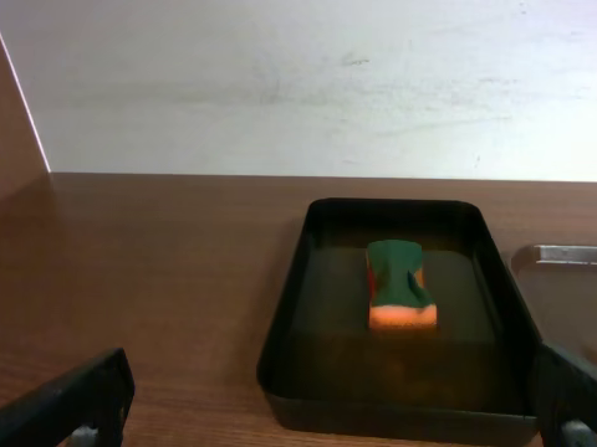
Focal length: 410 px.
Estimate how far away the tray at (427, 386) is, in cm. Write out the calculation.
Real size ≈ 19.2 cm
Edge pixels: (274, 317), (531, 324)
Size in the image = √((531 − 274)² + (324 − 317)²) = 257 px
Distance from the camera = focal length × real size ÷ size in the image = 410 × 19.2 ÷ 257 = 30.6 cm
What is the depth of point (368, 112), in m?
0.577
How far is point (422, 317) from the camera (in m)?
0.329
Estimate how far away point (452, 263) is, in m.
0.415
